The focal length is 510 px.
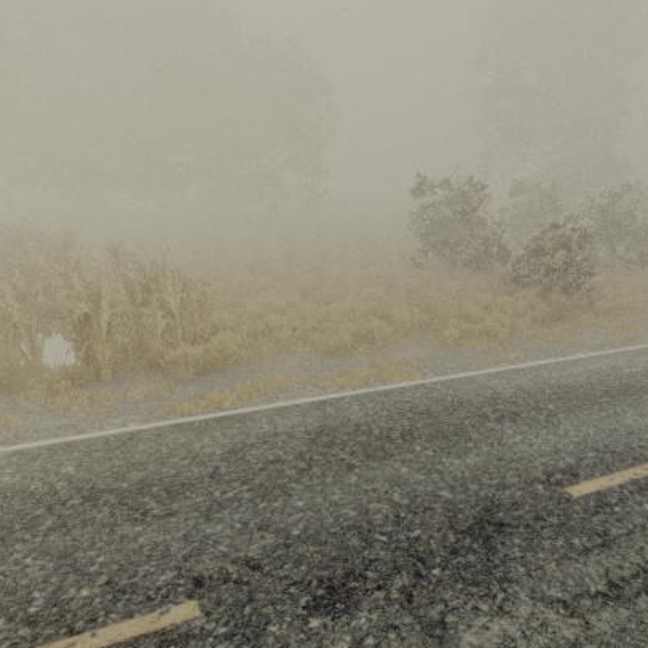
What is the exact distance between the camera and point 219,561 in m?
4.42

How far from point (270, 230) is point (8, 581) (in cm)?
2635

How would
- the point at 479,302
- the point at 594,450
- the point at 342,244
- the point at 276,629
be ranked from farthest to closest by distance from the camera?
the point at 342,244
the point at 479,302
the point at 594,450
the point at 276,629

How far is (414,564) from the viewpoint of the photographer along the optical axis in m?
4.41

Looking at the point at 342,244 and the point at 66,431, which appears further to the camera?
the point at 342,244

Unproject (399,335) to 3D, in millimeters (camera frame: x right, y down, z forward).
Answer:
(1757, 320, 11744)

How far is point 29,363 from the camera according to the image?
9470 millimetres

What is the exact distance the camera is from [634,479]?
5783 millimetres

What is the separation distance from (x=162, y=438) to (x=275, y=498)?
7.14ft

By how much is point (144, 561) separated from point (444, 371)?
6.81 meters

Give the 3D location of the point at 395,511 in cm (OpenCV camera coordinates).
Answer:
(74, 196, 514)

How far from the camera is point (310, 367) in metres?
9.88

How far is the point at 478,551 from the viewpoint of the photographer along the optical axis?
4581mm

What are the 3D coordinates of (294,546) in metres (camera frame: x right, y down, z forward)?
(-0.27, 2.09, 4.61)

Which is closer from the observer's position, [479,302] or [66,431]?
[66,431]

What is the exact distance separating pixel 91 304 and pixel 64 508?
4.17 meters

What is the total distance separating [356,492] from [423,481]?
819 millimetres

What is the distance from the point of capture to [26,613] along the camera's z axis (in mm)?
3848

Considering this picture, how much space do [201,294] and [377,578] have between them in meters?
8.03

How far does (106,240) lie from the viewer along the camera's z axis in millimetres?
24331

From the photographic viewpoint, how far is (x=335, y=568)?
4.34 metres

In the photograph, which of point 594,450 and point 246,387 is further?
point 246,387

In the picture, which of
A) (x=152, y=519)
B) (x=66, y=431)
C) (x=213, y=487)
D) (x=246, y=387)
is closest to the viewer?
(x=152, y=519)
